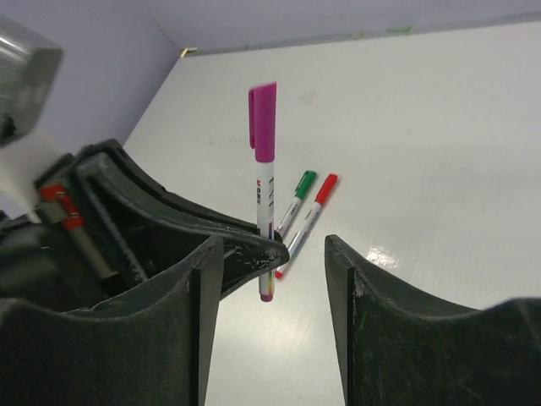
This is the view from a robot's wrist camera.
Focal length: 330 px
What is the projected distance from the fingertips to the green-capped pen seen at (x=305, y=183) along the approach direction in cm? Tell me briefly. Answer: That'd be 20.2 centimetres.
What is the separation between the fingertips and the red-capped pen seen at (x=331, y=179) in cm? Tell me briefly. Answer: Something like 26.7 centimetres.
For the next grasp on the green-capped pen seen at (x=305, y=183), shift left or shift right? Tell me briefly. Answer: I'm going with right.
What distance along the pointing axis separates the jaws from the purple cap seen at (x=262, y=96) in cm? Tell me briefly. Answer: 6.3 centimetres along the approach axis.
